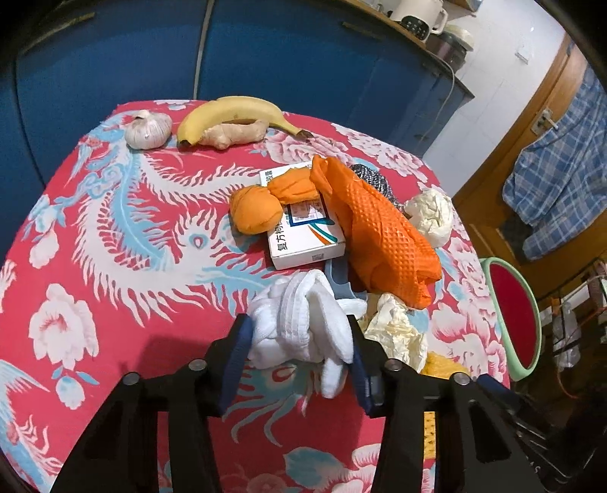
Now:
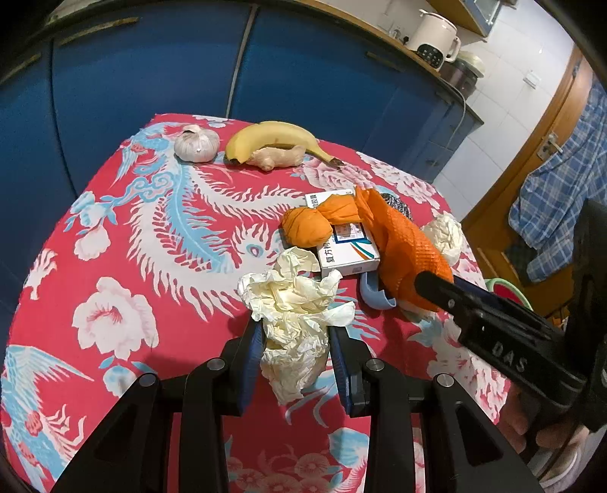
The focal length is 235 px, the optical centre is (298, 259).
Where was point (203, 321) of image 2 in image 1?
[140, 326]
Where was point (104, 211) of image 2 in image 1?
[56, 214]
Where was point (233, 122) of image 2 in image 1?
[194, 102]
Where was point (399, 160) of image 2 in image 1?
[388, 136]
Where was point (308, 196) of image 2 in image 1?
[263, 173]
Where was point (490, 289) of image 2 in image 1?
[486, 270]
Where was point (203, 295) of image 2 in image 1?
[141, 297]
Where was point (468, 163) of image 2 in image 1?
[459, 137]
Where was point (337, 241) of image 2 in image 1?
[292, 223]
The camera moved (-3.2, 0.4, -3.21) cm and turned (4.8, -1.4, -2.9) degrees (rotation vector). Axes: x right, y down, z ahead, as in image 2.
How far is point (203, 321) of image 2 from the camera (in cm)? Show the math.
Same point in image 1: (140, 326)
Lens distortion: too large to triangulate
Depth ≈ 14.7 cm
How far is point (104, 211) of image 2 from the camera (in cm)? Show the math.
Same point in image 1: (56, 214)
Lens distortion: too large to triangulate
Depth ≈ 16.5 cm
